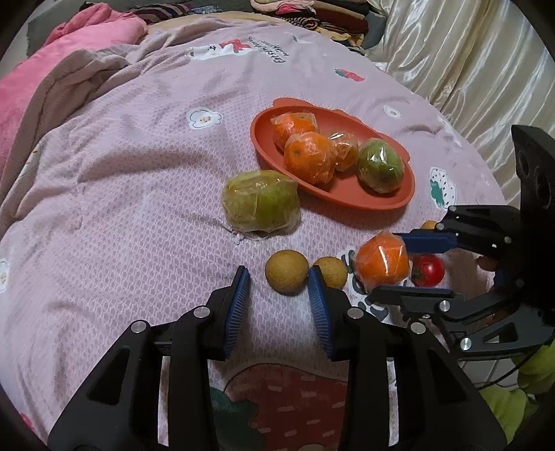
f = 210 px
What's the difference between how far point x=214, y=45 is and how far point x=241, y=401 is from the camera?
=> roughly 233 mm
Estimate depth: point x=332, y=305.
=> roughly 85 mm
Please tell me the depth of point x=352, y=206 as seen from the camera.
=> roughly 138 mm
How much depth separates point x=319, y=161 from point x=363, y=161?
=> roughly 24 mm
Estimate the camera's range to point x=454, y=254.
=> roughly 162 mm
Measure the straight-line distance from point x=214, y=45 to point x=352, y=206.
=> roughly 436 mm
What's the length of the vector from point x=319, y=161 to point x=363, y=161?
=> roughly 51 mm
